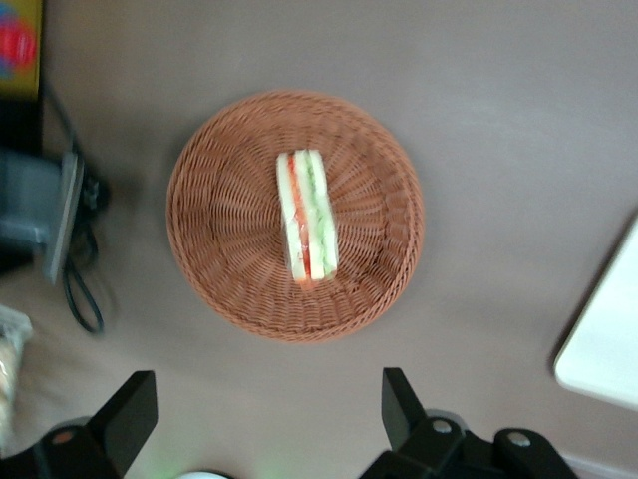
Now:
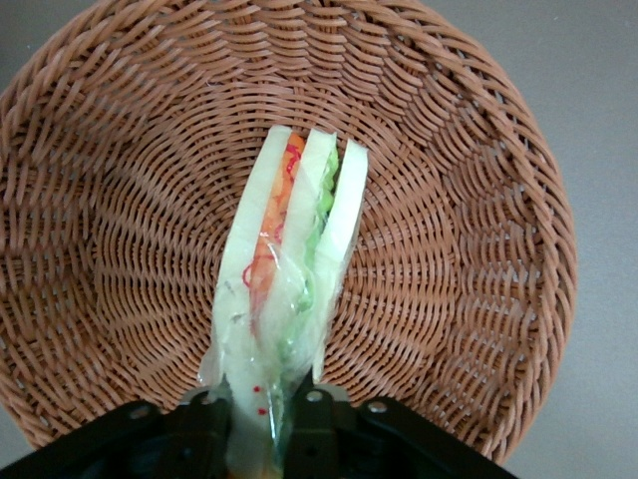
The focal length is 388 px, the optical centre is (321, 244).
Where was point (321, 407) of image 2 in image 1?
on the gripper
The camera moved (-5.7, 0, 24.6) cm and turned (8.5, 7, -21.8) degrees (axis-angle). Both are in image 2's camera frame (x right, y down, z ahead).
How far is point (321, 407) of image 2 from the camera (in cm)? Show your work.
Match in image 1: it moves with the camera, so can't triangulate
Depth by eye ≈ 11.4 cm
